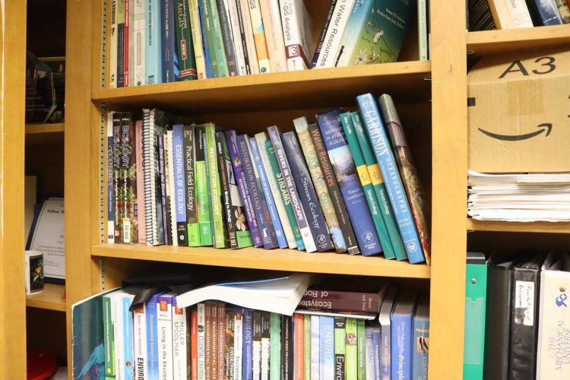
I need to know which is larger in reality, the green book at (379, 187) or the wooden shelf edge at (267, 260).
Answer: The wooden shelf edge
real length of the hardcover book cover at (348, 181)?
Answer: About 24.7 cm
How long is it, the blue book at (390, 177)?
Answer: About 26.9 cm
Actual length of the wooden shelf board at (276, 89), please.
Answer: About 57.0 cm
